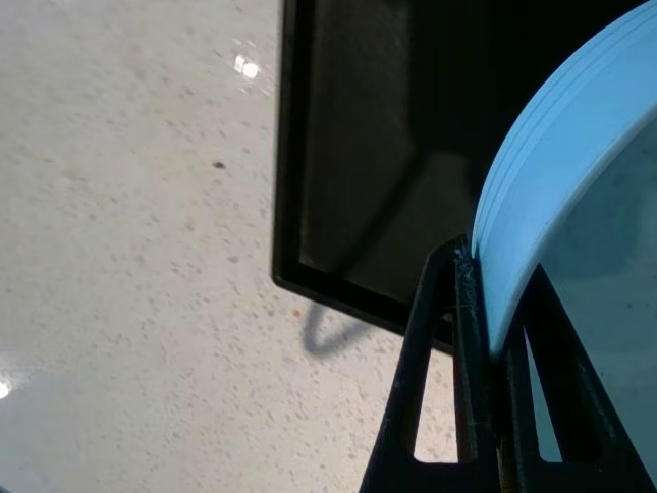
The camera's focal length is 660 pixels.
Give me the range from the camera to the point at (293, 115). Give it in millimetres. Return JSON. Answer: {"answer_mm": 256}
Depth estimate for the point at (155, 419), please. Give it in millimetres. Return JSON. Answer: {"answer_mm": 405}
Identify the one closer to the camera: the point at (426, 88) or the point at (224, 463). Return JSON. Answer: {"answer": "point at (426, 88)"}
